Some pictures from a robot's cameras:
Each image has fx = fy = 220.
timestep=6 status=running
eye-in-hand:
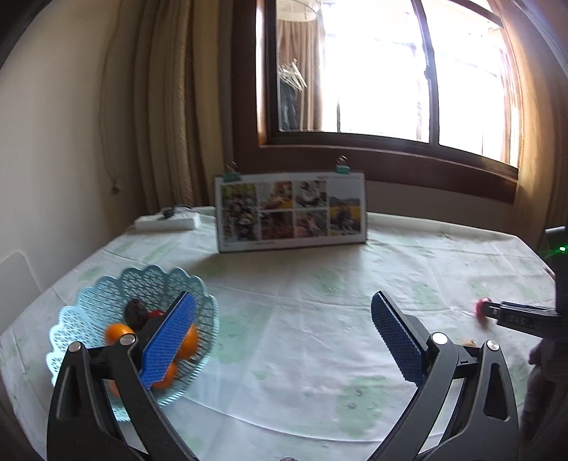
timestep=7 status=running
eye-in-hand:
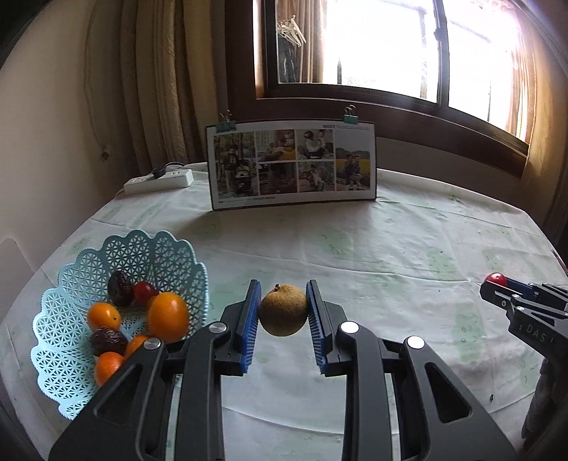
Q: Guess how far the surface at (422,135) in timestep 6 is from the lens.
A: The surface at (422,135) in timestep 6 sits about 748 mm away.
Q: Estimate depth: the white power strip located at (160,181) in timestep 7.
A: About 439 mm from the camera.
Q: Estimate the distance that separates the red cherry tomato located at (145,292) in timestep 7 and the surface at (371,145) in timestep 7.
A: Around 405 mm.
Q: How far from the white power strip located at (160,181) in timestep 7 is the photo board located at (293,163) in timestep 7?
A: Approximately 313 mm.
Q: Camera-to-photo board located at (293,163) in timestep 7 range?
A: It's roughly 348 mm from the lens.
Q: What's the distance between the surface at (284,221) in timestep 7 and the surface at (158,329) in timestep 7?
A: My estimate is 233 mm.
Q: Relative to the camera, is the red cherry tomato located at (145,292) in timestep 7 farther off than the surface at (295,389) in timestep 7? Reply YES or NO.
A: YES
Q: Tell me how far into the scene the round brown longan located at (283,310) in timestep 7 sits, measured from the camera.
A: I'd say 99 mm.
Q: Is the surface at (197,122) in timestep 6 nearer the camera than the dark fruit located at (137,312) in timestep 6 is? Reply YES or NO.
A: NO
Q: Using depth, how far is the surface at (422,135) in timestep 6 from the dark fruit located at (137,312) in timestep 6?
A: About 1096 mm, straight-line.
